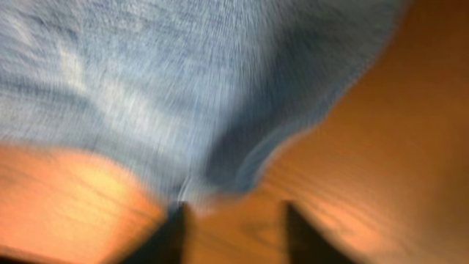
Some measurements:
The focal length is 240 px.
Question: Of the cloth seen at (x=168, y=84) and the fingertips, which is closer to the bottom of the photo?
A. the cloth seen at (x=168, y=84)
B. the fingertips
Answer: B

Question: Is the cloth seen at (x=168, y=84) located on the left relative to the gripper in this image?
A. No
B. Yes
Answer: B

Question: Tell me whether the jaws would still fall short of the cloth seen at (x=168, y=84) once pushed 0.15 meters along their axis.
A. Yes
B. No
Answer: B

